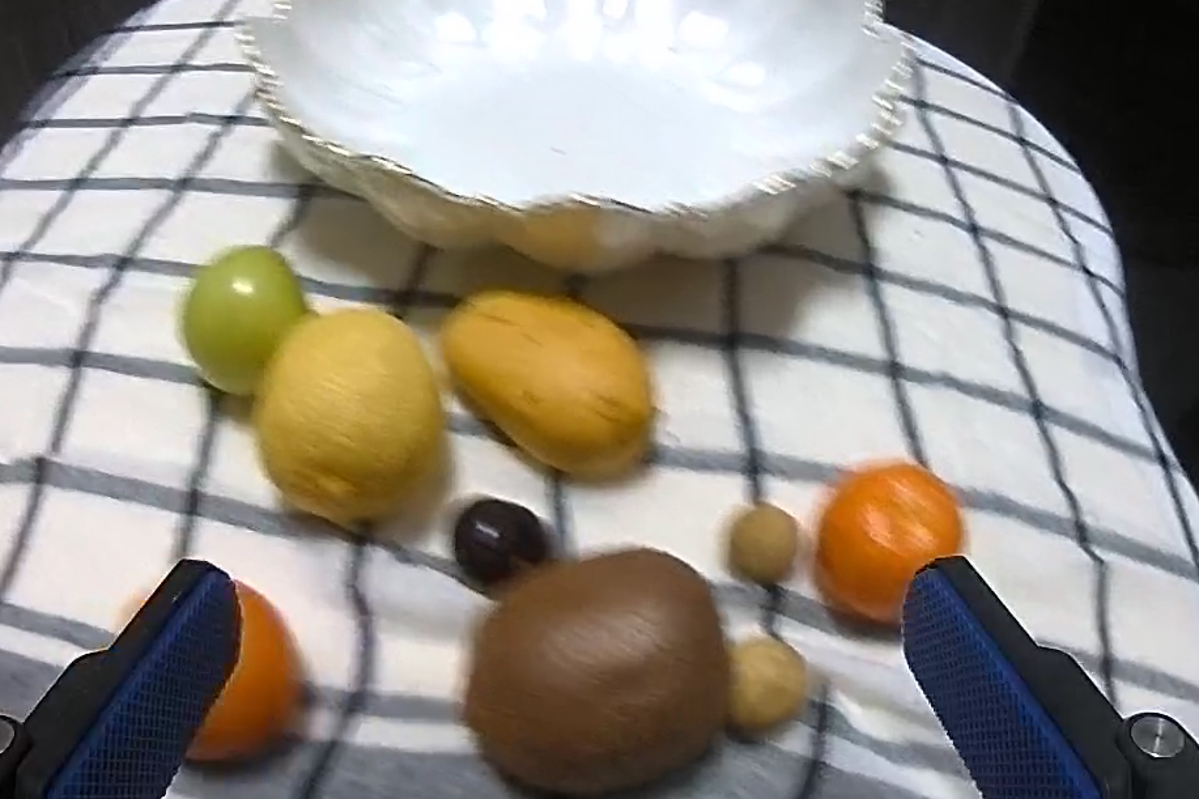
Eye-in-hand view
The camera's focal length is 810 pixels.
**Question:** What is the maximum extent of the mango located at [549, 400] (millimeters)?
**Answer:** About 77 mm, I think.

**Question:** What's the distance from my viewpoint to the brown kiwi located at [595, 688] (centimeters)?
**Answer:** 15.6 cm or so.

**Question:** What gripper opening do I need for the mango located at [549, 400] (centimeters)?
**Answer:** It measures about 4.8 cm.

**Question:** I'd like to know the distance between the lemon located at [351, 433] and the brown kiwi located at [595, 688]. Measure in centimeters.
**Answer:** It comes to 8.8 cm.

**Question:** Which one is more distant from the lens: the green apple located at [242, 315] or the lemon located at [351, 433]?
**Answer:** The green apple is further.

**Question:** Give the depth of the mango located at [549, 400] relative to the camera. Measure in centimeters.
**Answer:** I'd say 22.9 cm.

